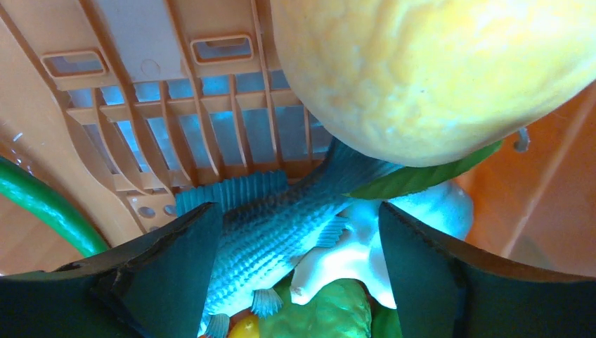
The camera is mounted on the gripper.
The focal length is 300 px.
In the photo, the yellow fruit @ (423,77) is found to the right of the gripper.
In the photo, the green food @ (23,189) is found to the left of the gripper.
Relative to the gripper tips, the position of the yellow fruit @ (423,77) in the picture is higher.
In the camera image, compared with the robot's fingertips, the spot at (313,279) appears lower.
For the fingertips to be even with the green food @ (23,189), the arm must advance 1.4 centimetres.
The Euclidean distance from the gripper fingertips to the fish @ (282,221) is 1.1 centimetres.
